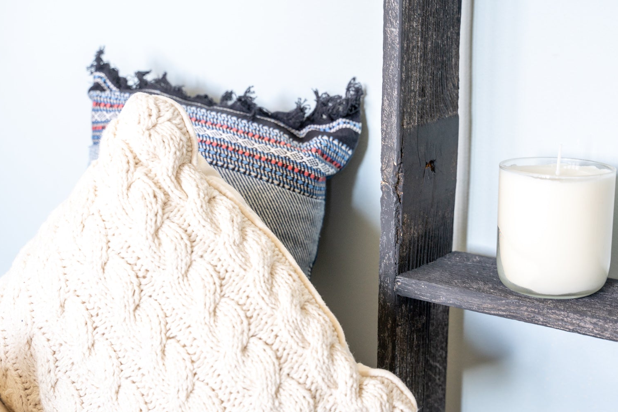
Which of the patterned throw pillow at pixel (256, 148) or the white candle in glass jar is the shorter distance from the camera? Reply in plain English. Of the patterned throw pillow at pixel (256, 148) and the white candle in glass jar, the one in front from the camera's view is the white candle in glass jar.
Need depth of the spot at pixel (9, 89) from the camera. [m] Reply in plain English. The spot at pixel (9, 89) lies at roughly 1.174 meters from the camera.
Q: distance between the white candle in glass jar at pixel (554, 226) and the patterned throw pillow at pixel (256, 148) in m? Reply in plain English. The white candle in glass jar at pixel (554, 226) and the patterned throw pillow at pixel (256, 148) are 0.298 meters apart.
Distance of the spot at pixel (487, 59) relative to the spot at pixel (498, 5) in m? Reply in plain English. The distance of the spot at pixel (498, 5) from the spot at pixel (487, 59) is about 0.047 meters.
